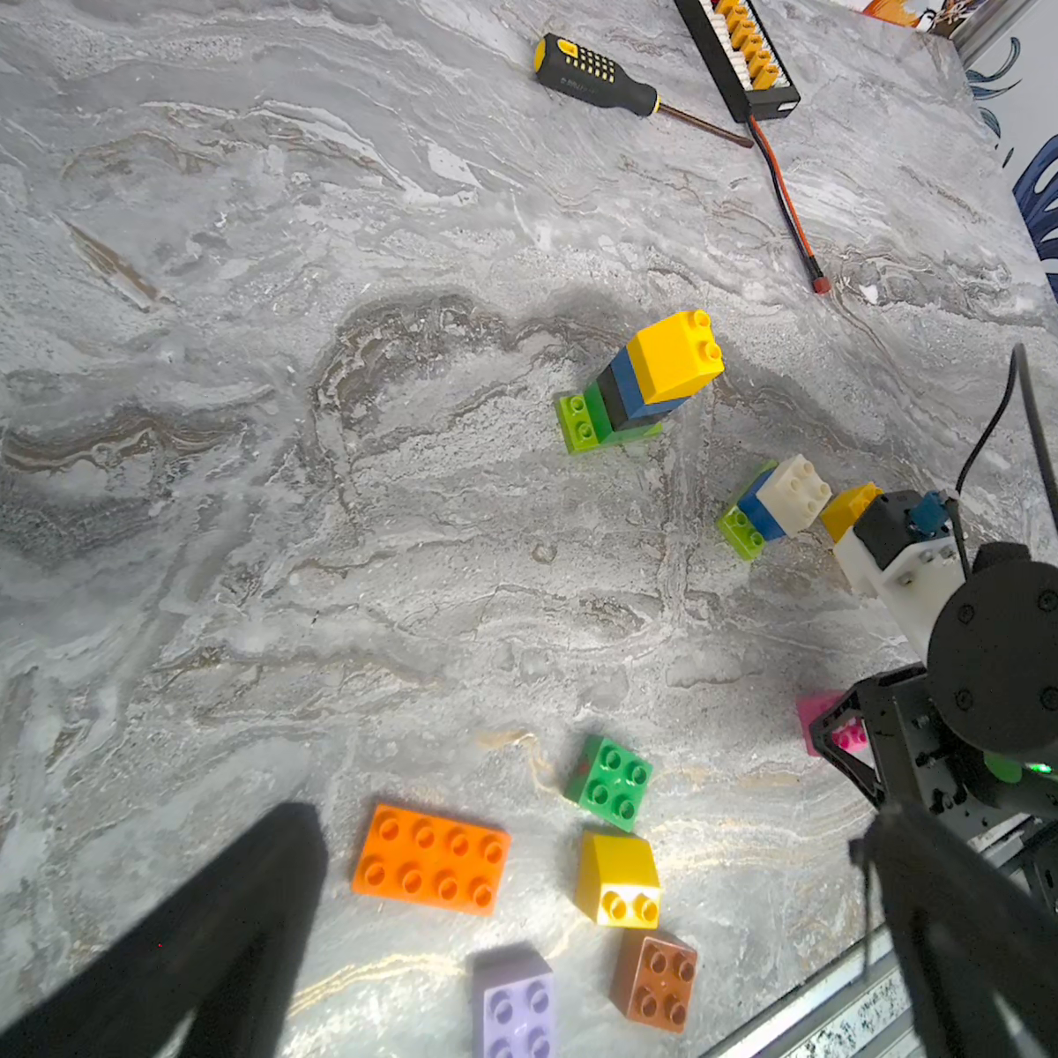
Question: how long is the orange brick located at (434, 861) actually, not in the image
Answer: Probably 6.2cm.

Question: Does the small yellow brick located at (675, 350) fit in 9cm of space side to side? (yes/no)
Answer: yes

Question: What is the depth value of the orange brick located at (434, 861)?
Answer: 26.0cm, roughly.

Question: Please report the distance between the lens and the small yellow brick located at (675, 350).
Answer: Approximately 28.7cm.

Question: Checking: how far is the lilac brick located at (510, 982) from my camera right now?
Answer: Around 25.4cm.

